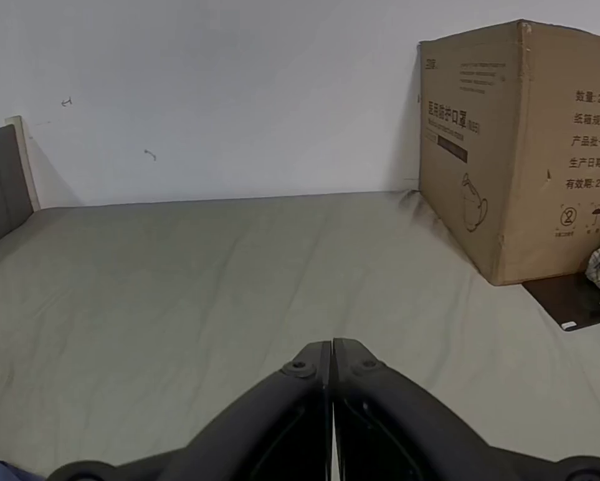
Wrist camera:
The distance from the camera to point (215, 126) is 43.2 inches.
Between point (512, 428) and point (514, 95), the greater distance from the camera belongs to point (514, 95).
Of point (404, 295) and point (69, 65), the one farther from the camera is point (69, 65).
